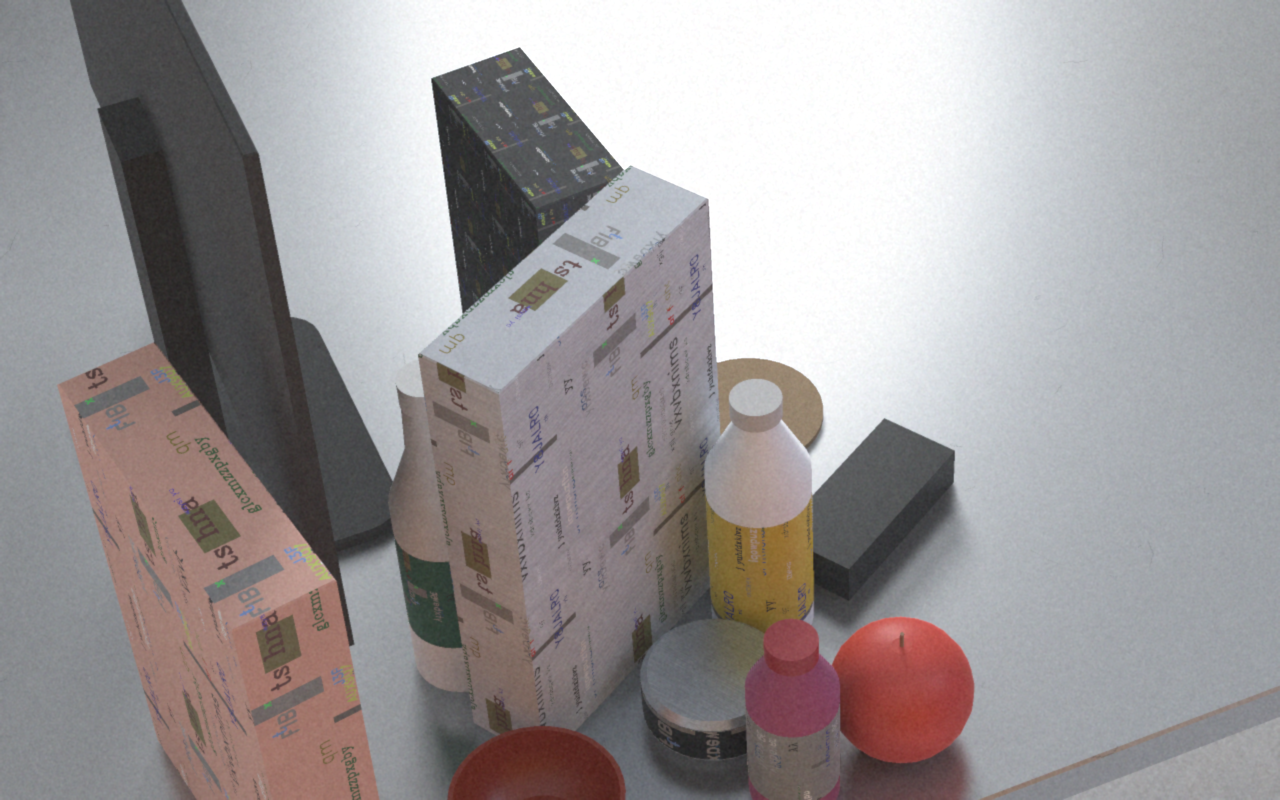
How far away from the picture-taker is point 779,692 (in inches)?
57.59

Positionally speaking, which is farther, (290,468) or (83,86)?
(83,86)

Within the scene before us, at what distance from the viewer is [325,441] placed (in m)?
1.75

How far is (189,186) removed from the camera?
148.9 cm

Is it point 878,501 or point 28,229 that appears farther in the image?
point 28,229

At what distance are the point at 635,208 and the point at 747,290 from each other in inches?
15.93

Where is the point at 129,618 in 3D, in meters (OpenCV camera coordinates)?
(-0.284, 0.121, 1.499)

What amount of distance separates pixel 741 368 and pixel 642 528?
267 millimetres

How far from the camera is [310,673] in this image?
131.1cm

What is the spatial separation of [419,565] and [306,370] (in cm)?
30.6

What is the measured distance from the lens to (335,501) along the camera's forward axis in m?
1.71

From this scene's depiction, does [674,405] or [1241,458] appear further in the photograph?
[1241,458]

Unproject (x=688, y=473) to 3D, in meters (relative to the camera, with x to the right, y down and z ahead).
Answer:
(0.028, 0.043, 1.570)

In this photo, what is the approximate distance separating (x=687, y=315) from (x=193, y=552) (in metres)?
0.33

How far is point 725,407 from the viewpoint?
1.76m

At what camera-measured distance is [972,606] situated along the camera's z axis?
5.366 ft

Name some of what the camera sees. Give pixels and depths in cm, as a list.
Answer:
- can (700, 687): 155.6 cm
- block (875, 504): 166.1 cm

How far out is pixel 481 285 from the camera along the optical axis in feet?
5.79
